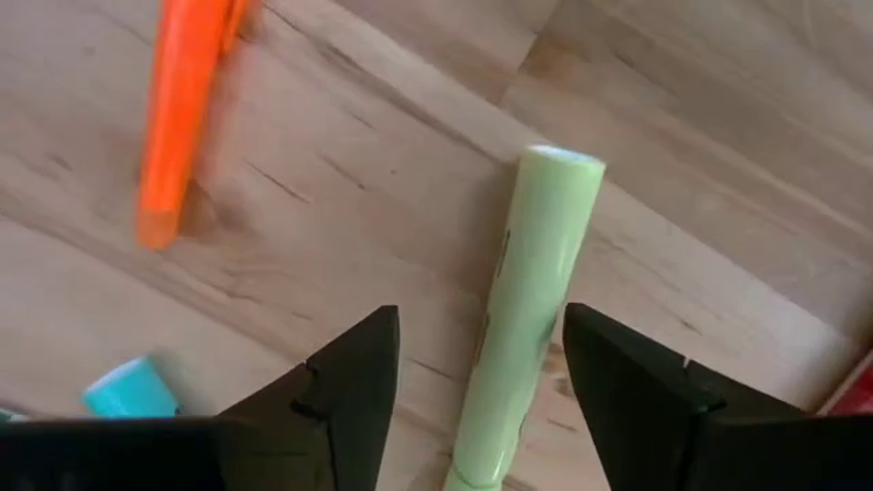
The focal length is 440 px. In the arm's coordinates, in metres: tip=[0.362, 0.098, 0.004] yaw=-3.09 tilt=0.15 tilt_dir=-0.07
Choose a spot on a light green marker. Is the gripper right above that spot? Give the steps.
Light green marker: at (527, 293)
Going straight down, the gripper lands at: (487, 311)
Gap right in the picture ~ 0.009 m
Gap up in the picture ~ 0.008 m
Picture right, in the arm's axes = (cos(yaw), sin(yaw)) = (cos(-3.09), sin(-3.09)) = (-0.999, -0.052)
Picture up, in the arm's axes = (-sin(yaw), cos(yaw)) = (0.052, -0.999)
Move = gap right * picture right + gap up * picture up = 0.009 * (-0.999, -0.052) + 0.008 * (0.052, -0.999) = (-0.009, -0.008) m
Goal = tip + move = (0.362, 0.098) + (-0.009, -0.008) = (0.353, 0.090) m
Length of the move = sqrt((-0.009)**2 + (-0.008)**2) = 0.012 m
Lined up (within 0.02 m)? 0.012 < 0.02, so yes
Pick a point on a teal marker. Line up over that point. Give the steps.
Teal marker: at (122, 389)
Going straight down, the gripper lands at: (487, 311)
Gap right in the picture ~ -0.104 m
Gap up in the picture ~ -0.028 m
Picture right, in the arm's axes = (cos(yaw), sin(yaw)) = (cos(-3.09), sin(-3.09)) = (-0.999, -0.052)
Picture up, in the arm's axes = (-sin(yaw), cos(yaw)) = (0.052, -0.999)
Move = gap right * picture right + gap up * picture up = -0.104 * (-0.999, -0.052) + (-0.028) * (0.052, -0.999) = (0.102, 0.033) m
Goal = tip + move = (0.362, 0.098) + (0.102, 0.033) = (0.464, 0.131) m
Length of the move = sqrt(0.102**2 + 0.033**2) = 0.107 m
Lined up before moving (within 0.02 m)? 0.107 >= 0.02, so no
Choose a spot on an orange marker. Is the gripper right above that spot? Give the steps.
Orange marker: at (184, 102)
Going straight down, the gripper lands at: (487, 311)
Gap right in the picture ~ -0.072 m
Gap up in the picture ~ 0.052 m
Picture right, in the arm's axes = (cos(yaw), sin(yaw)) = (cos(-3.09), sin(-3.09)) = (-0.999, -0.052)
Picture up, in the arm's axes = (-sin(yaw), cos(yaw)) = (0.052, -0.999)
Move = gap right * picture right + gap up * picture up = -0.072 * (-0.999, -0.052) + 0.052 * (0.052, -0.999) = (0.075, -0.048) m
Goal = tip + move = (0.362, 0.098) + (0.075, -0.048) = (0.437, 0.050) m
Length of the move = sqrt(0.075**2 + (-0.048)**2) = 0.089 m
Lined up (within 0.02 m)? 0.089 >= 0.02, so no
